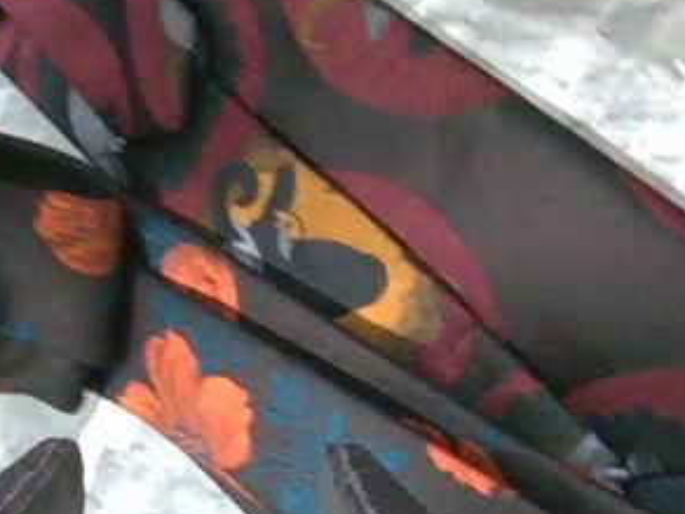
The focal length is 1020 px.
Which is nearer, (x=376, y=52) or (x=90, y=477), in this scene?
(x=376, y=52)

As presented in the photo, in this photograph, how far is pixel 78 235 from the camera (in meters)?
0.22

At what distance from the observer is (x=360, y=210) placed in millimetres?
201

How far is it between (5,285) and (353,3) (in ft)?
0.31

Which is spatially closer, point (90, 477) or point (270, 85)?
point (270, 85)

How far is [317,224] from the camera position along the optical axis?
204 millimetres

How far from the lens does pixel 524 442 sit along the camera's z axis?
0.18 meters

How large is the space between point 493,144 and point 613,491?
2.49 inches

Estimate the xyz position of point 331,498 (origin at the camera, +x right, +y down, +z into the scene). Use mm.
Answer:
(-1, 28, 117)

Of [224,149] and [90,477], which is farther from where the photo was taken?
[90,477]

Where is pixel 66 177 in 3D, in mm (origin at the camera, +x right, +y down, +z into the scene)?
(-61, -18, 222)

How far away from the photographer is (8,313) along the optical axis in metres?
0.22

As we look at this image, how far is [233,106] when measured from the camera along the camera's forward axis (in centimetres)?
21.6

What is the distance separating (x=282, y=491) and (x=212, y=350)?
0.03m

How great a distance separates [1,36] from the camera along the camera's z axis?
9.93 inches

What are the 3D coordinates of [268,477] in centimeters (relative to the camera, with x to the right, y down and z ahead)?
(-1.5, 4.4, 20.0)

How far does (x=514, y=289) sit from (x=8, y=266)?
107mm

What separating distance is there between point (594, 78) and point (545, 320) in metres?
0.04

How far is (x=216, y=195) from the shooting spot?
0.22m

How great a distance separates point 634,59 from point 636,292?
3.9 cm

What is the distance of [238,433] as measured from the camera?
0.20 m
